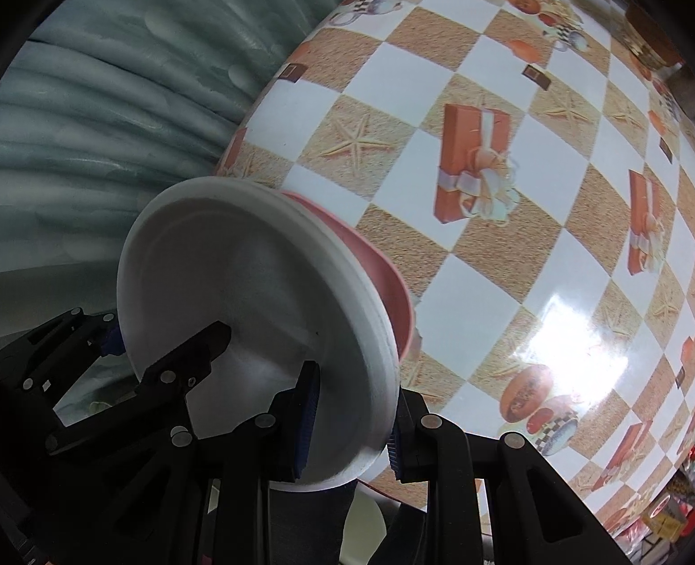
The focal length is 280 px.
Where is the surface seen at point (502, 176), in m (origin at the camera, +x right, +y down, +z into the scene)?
(0.107, -0.075, 0.160)

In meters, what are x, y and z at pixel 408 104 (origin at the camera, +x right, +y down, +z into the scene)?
(0.045, -0.133, 0.171)

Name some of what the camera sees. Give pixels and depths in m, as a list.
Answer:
- white plate [255,279]: 0.124 m
- pink plate [384,279]: 0.187 m

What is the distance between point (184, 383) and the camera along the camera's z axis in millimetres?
96

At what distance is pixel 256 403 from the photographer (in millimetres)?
130

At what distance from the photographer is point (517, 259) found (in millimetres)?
163

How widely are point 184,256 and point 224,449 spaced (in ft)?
0.295

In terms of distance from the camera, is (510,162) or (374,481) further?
(374,481)

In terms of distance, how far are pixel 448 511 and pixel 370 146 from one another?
0.205m

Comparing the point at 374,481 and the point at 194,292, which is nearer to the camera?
the point at 194,292

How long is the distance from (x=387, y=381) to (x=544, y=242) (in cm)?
16.0

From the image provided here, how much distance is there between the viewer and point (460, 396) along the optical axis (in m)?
0.181

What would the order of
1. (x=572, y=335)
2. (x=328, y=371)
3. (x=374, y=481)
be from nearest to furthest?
(x=328, y=371), (x=572, y=335), (x=374, y=481)

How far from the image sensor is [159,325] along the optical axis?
0.406ft

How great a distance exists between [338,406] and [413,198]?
139 mm

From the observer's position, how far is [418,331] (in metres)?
0.187

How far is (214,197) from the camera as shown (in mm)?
80

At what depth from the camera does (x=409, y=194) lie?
17.9cm
